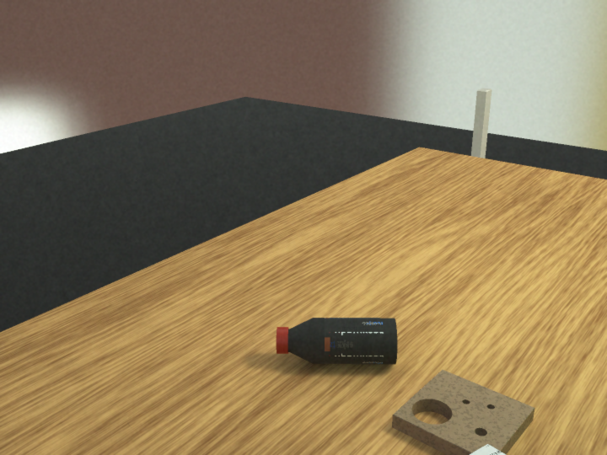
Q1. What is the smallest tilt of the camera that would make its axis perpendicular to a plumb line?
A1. Approx. 22°

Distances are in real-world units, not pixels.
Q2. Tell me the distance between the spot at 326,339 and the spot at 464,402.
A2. Approx. 0.157 meters

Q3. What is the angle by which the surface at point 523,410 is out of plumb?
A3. Approx. 90°

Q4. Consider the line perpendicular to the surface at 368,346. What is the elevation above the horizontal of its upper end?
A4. Approx. 18°

